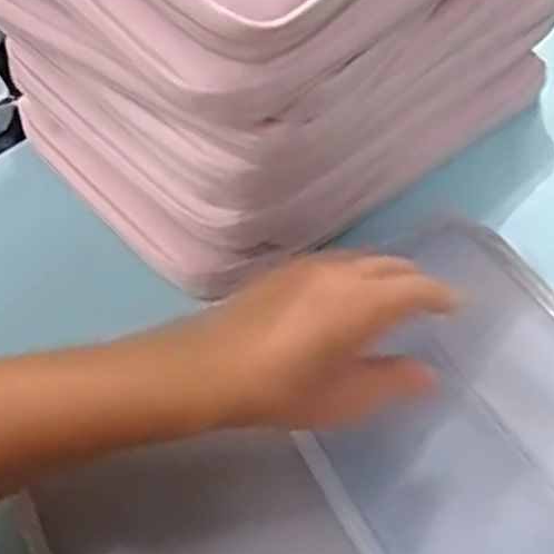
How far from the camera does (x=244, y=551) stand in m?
0.403

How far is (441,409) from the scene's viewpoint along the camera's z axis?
1.497 feet

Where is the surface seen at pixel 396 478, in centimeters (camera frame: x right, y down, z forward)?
(5.6, 9.7, 43.1)

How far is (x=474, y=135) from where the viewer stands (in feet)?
1.971

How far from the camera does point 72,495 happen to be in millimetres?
410

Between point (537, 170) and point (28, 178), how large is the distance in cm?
32.3

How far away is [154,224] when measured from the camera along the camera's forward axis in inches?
23.71

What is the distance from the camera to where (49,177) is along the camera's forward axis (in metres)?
0.555

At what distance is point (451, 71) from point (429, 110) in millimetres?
24

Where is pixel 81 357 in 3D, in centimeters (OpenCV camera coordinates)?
(-8.0, 3.3, 35.5)

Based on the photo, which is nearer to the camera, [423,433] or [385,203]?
[423,433]

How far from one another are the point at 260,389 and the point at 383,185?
0.777ft

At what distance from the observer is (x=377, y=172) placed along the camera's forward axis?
0.541m

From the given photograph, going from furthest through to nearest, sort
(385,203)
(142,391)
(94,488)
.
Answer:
(385,203) → (94,488) → (142,391)

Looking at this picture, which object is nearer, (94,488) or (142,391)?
(142,391)

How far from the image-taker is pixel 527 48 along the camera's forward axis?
0.595 m

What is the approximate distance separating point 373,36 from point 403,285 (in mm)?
116

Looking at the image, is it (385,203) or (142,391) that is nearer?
(142,391)

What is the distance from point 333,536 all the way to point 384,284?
0.396ft

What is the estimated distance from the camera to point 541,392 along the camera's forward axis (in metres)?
0.466

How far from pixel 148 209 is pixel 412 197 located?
17.2 cm

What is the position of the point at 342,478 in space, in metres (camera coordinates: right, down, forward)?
(0.030, 0.097, 0.426)

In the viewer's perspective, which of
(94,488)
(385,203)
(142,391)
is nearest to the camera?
(142,391)
